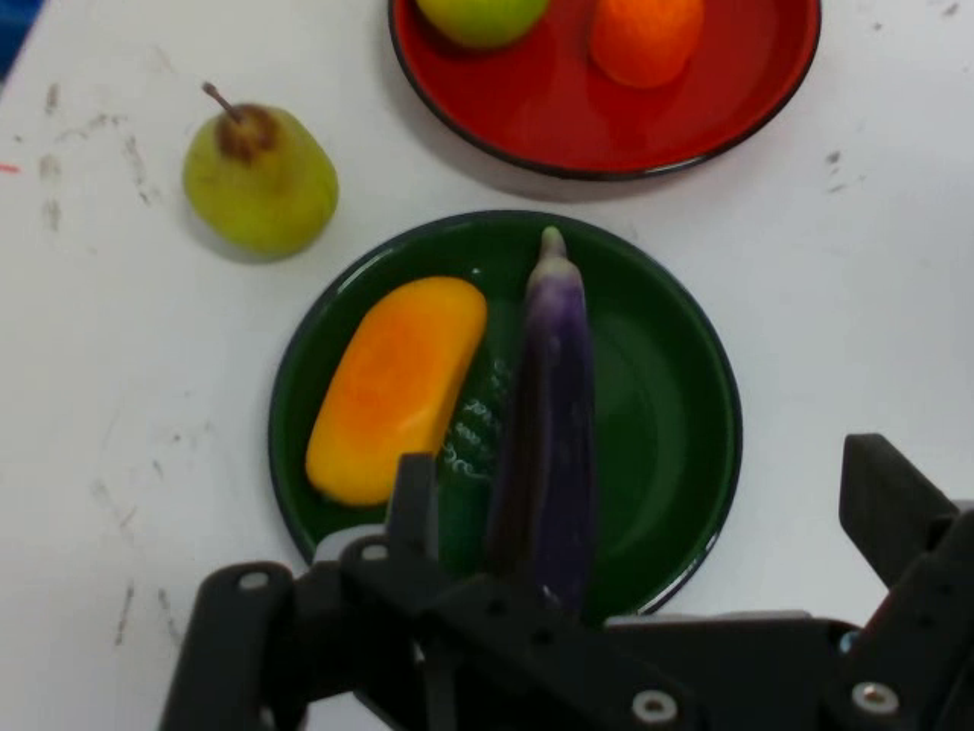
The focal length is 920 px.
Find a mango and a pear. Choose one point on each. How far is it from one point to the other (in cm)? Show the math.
Mango: at (394, 390), depth ≈ 42.0 cm
Pear: at (261, 175), depth ≈ 44.3 cm
Gap across the image ≈ 12.2 cm
Depth gap = 44.3 - 42.0 = 2.3 cm
Total distance = √(gap across the image² + depth gap²) = √(12.2² + 2.3²) = 12.4 cm
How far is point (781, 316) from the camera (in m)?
0.479
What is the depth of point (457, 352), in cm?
43.6
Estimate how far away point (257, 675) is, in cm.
10.7
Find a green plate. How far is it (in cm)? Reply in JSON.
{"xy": [670, 381], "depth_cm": 45.9}
